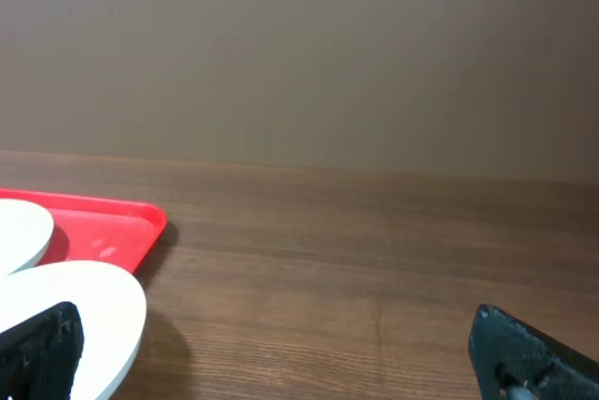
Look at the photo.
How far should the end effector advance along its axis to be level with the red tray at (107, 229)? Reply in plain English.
Projected onto the approach axis, the distance from the fingertips to the red tray comes to 31.1 cm.

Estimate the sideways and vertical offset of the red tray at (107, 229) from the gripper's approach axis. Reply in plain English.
The alignment correction needed for the red tray at (107, 229) in gripper coordinates is 19.1 cm left and 17.3 cm down.

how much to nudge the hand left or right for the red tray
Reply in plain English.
The sideways correction needed to align the end effector with the red tray is 19.1 cm left.

